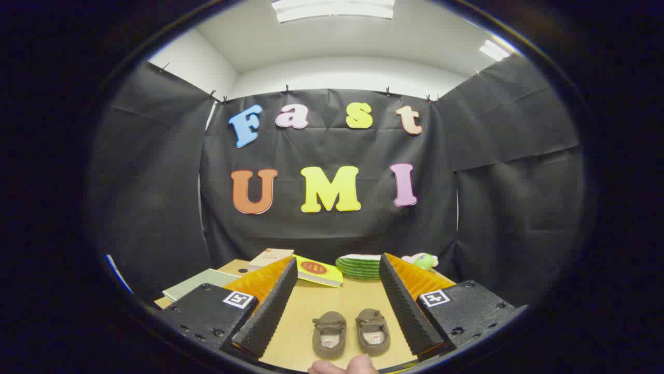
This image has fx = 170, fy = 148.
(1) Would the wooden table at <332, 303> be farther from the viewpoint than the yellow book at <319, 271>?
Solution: no
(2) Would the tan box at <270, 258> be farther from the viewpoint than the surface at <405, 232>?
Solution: no
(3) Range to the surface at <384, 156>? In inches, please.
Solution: 42.0 inches, roughly.
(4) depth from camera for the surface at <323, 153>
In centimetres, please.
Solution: 105.7 centimetres.
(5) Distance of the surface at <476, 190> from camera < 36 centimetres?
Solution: no
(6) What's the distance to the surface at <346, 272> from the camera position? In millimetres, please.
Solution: Somewhere near 729 millimetres.
